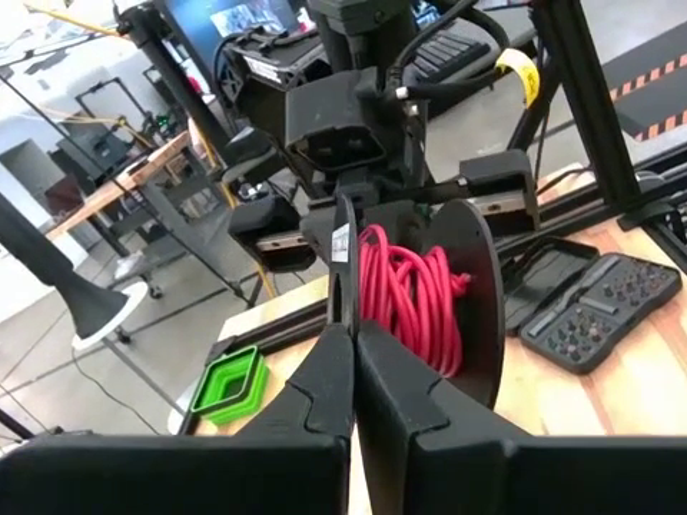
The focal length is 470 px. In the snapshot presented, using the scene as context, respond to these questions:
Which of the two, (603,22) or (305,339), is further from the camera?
(603,22)

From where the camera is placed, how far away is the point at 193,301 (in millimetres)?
3710

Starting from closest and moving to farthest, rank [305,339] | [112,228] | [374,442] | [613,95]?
[374,442]
[305,339]
[613,95]
[112,228]

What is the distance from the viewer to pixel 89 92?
4.63 meters

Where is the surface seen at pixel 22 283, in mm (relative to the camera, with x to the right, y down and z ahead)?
(-3759, 309, 5141)

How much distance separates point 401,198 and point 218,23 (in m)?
0.92

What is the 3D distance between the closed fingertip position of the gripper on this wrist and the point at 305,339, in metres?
0.74

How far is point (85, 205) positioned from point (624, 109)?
3.35 meters

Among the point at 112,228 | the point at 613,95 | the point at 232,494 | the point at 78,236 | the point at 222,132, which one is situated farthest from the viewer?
the point at 78,236

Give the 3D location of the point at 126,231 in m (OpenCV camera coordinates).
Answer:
(-1.861, -0.227, 3.853)

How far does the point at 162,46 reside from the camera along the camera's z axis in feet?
3.34

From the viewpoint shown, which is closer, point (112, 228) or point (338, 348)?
point (338, 348)

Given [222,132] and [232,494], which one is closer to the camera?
[232,494]

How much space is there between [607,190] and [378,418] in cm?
66.8

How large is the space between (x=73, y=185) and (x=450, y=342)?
3924 millimetres

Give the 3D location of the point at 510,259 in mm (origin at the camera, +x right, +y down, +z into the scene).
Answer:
(234, 3, 672)

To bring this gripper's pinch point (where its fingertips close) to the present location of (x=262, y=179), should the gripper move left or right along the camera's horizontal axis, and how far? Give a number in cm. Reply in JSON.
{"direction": "left", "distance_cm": 20.4}

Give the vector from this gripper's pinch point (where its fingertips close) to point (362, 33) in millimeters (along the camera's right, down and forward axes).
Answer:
(8, -145, 149)

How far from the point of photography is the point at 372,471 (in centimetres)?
8.3

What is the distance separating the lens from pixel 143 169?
2964mm

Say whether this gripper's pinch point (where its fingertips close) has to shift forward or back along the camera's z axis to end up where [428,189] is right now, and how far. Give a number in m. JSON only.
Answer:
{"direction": "forward", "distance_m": 0.155}

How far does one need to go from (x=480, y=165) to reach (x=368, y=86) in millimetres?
70

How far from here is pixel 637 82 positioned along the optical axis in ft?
8.02

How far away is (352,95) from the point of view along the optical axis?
240 mm

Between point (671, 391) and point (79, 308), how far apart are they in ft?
7.06

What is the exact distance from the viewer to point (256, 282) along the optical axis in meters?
3.19

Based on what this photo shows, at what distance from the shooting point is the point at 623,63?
269.9cm
